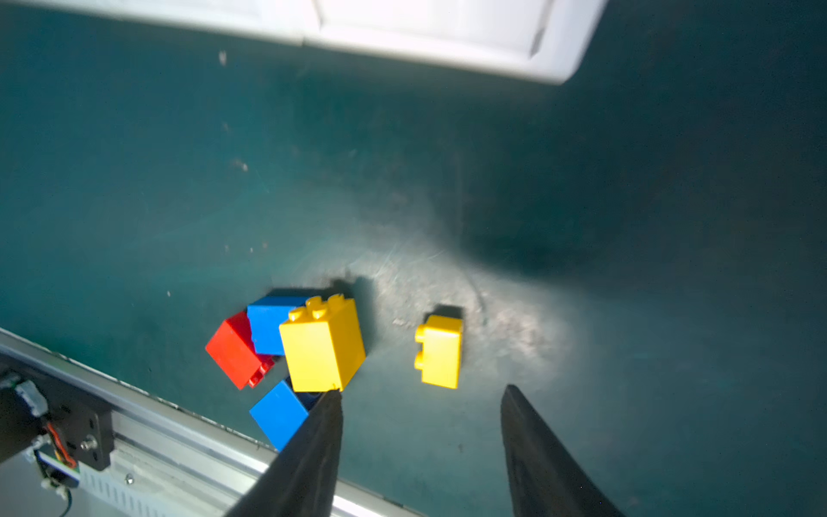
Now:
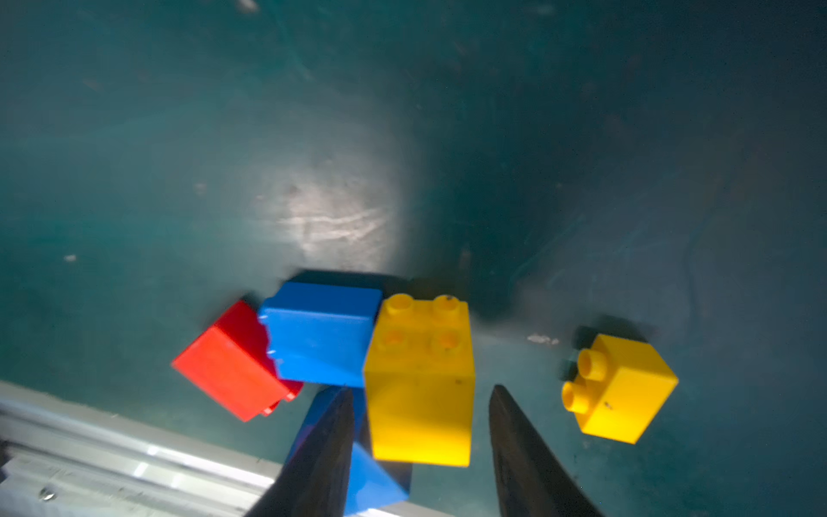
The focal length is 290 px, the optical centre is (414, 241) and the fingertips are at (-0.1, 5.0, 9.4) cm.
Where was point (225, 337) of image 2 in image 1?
[229, 327]
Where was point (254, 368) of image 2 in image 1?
[243, 347]
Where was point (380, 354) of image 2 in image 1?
[290, 320]
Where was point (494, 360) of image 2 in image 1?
[376, 338]
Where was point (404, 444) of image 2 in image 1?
[304, 377]
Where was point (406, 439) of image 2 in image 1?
[304, 373]
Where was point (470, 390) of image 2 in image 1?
[331, 334]
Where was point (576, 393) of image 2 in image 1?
[417, 355]
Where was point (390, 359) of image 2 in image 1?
[293, 322]
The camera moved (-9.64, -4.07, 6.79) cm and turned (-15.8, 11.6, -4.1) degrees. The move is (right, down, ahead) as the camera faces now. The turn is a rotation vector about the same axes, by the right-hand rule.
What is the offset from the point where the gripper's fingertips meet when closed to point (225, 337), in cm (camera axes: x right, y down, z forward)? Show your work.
Same point in image 1: (229, 327)
Lens distortion: small
Without the rotation = (229, 327) rotated by (15.8, -11.6, 4.1) degrees = (139, 235)
Disparity in y = 235 - 337 = -102 px
Pixels from centre = 235 - 241 = -6 px
Depth = (focal length * move down - pixels from centre * move ahead) / disparity = (290 * (-4.07) - (-6) * 6.79) / (-102) = (-1180.3 - (-40.74)) / (-102) = -1139.56 / (-102) = 11.2 cm
Right of the camera ≈ -7.3 cm
Down from the camera ≈ 3.5 cm
Offset = (right, down, depth) - fingertips = (-7.3, 3.5, 11.2) - (-0.1, 5.0, 9.4) = (-7.2, -1.5, 1.8) cm
Would closing now pinch that exact spot? no
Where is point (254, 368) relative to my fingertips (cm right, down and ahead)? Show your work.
Same point in image 1: (243, 347)
Lens distortion: small
Without the rotation = (243, 347) rotated by (15.8, -11.6, 4.1) degrees = (160, 256)
Disparity in y = 256 - 368 = -112 px
Pixels from centre = 256 - 241 = 15 px
Depth = (focal length * move down - pixels from centre * move ahead) / disparity = (290 * (-4.07) - 15 * 6.79) / (-112) = (-1180.3 - 101.85) / (-112) = -1282.15 / (-112) = 11.4 cm
Right of the camera ≈ -6.3 cm
Down from the camera ≈ 4.7 cm
Offset = (right, down, depth) - fingertips = (-6.3, 4.7, 11.4) - (-0.1, 5.0, 9.4) = (-6.2, -0.3, 2.0) cm
Would closing now pinch that exact spot? no
